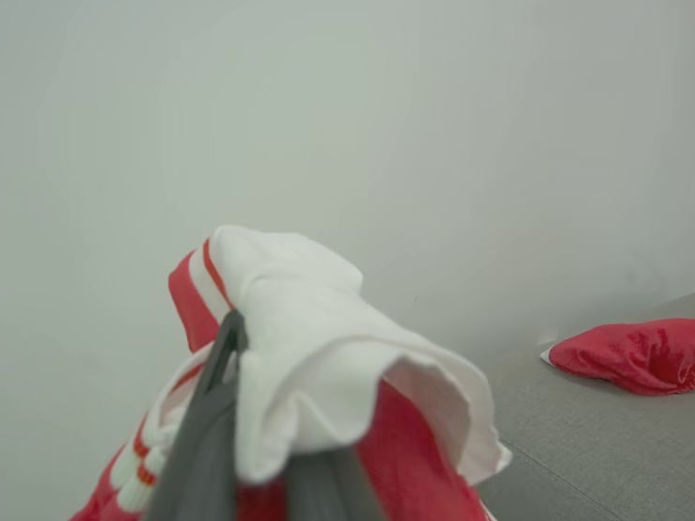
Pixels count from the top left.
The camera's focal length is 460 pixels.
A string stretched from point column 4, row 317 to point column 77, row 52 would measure 0.343m.
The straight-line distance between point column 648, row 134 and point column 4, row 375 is 1.386m.
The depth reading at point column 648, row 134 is 1.202m.
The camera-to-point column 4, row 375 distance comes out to 0.520m.
